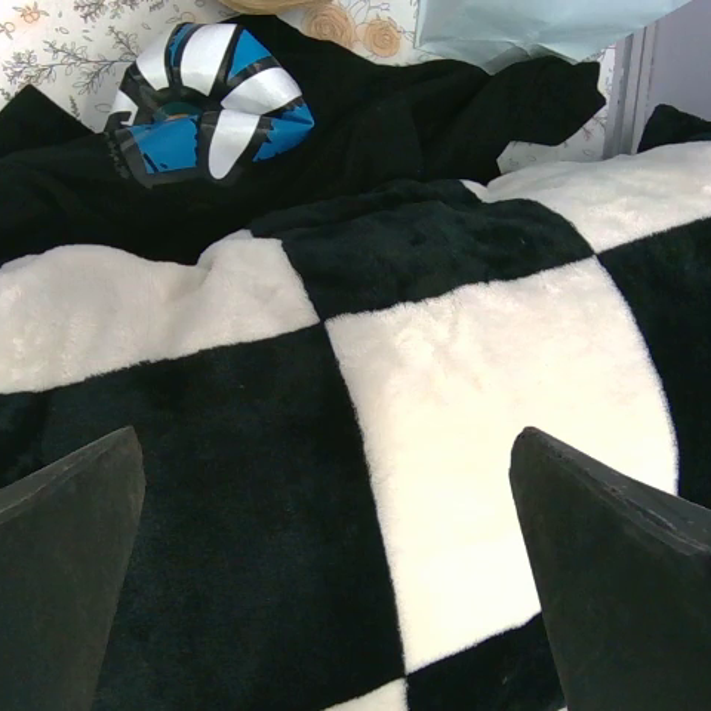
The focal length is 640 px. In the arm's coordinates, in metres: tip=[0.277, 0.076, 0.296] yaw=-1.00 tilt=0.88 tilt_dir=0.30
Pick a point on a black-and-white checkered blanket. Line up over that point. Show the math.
Black-and-white checkered blanket: at (329, 369)
Going straight down, the gripper lands at: (240, 398)
Offset right in the image: about 0.038 m
Offset up in the image: about 0.011 m
Image right, in the arm's axes = (cos(yaw), sin(yaw)) = (cos(-1.00), sin(-1.00)) = (0.540, -0.841)
Image up, in the arm's axes = (-sin(yaw), cos(yaw)) = (0.841, 0.540)
Move = offset right * image right + offset up * image up = 0.038 * (0.540, -0.841) + 0.011 * (0.841, 0.540) = (0.030, -0.026) m
New position = tip + move = (0.277, 0.076) + (0.030, -0.026) = (0.307, 0.050) m
Length of the move = sqrt(0.030^2 + (-0.026)^2) = 0.040 m
Lined up before the move (within 0.02 m)? 0.040 >= 0.02, so no
